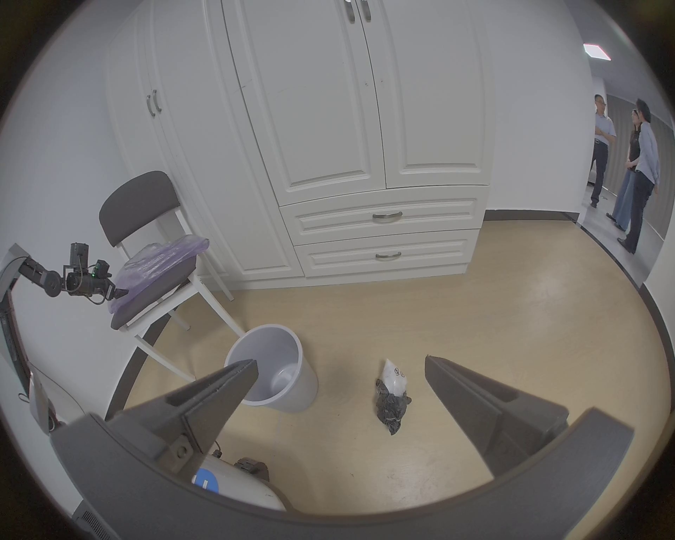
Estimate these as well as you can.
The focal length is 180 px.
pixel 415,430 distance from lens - 15.5 inches
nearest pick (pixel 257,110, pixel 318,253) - pixel 257,110
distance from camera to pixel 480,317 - 24.0 inches
